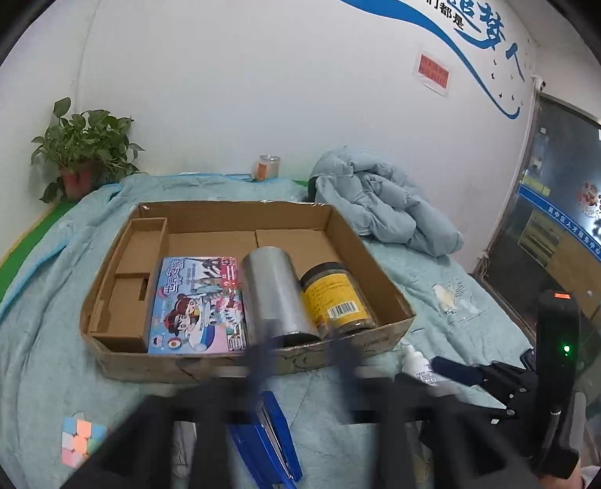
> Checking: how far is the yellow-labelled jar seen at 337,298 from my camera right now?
It's about 30.7 cm away.
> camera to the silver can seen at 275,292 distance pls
Looks like 29.7 cm.
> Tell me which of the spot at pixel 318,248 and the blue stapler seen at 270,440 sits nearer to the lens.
The nearer one is the blue stapler seen at 270,440.
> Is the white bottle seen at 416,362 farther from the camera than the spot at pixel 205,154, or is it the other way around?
The spot at pixel 205,154 is the more distant one.
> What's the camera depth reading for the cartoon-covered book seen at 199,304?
It's roughly 31.1 cm from the lens.
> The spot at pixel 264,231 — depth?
56.7 cm.
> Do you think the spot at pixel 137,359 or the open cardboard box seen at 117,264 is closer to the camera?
It looks like the spot at pixel 137,359 is nearer.
